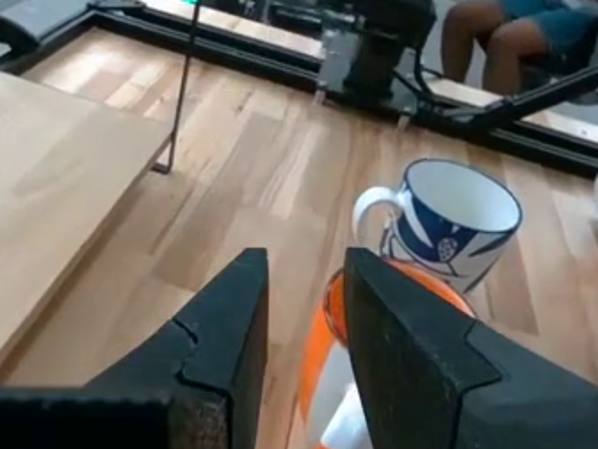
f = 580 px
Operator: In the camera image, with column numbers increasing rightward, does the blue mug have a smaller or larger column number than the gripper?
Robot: larger
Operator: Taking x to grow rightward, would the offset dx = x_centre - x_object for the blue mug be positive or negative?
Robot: negative
